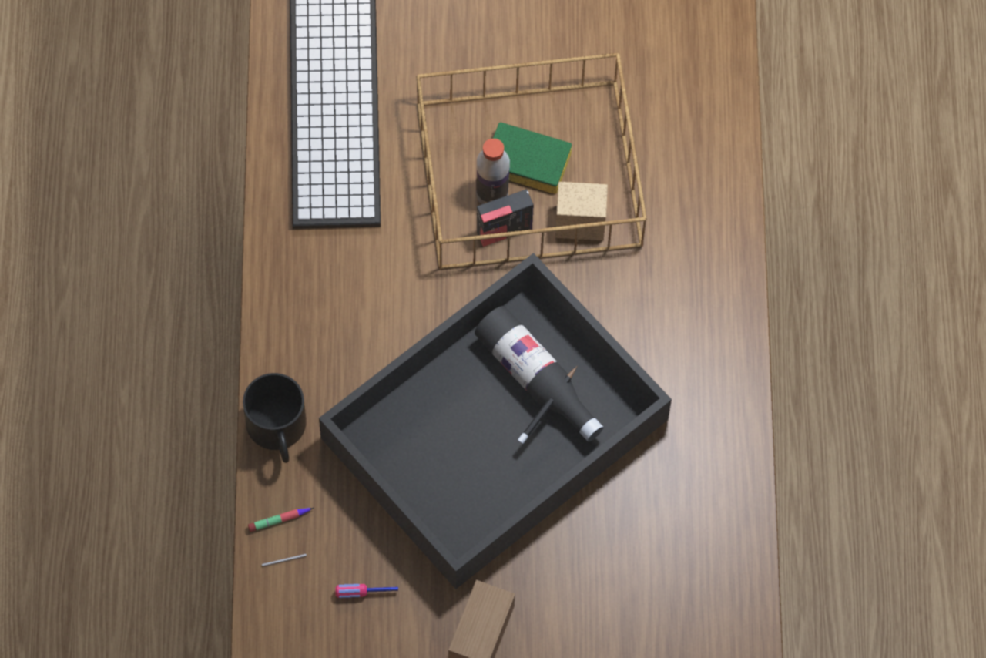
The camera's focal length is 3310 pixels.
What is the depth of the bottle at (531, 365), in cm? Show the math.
Actual size ≈ 23.8 cm
Edge pixels: (486, 316), (597, 436)
Size in the image = √((597 - 486)² + (436 - 316)²) = 163 px
Distance from the camera = focal length × actual size / size in the image = 3310 × 23.8 / 163 = 483.3 cm
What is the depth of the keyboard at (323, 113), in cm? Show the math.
Actual size ≈ 12.8 cm
Edge pixels: (291, 114), (378, 113)
Size in the image = √((378 - 291)² + (114 - 113)²) = 87 px
Distance from the camera = focal length × actual size / size in the image = 3310 × 12.8 / 87 = 487.0 cm
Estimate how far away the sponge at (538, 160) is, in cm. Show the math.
Actual size ≈ 9.6 cm
Edge pixels: (503, 150), (565, 169)
Size in the image = √((565 - 503)² + (169 - 150)²) = 65 px
Distance from the camera = focal length × actual size / size in the image = 3310 × 9.6 / 65 = 488.9 cm
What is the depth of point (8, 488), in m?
5.555
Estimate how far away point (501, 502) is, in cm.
470.2
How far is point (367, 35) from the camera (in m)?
4.994
